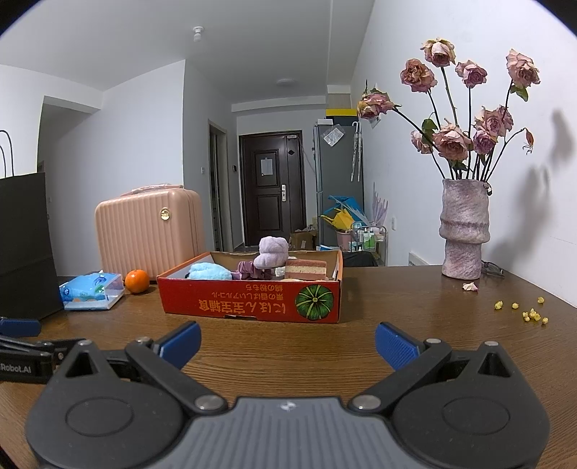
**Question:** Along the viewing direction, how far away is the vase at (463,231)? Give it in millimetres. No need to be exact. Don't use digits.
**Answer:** Five hundred nineteen millimetres.

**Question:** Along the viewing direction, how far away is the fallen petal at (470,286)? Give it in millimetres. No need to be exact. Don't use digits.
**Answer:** Four hundred eighty-one millimetres.

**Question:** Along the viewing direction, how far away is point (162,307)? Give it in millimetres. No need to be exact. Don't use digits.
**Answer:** Four hundred ninety millimetres.

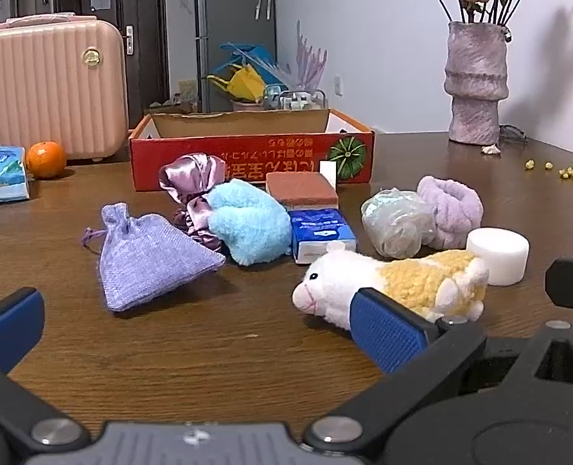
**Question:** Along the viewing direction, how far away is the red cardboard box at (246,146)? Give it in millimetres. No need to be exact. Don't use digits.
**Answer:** Six hundred seven millimetres.

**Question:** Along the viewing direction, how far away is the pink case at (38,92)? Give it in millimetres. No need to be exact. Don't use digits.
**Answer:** Six hundred sixty-three millimetres.

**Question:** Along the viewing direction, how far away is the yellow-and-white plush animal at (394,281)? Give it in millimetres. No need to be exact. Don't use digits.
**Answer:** Two hundred ninety millimetres.

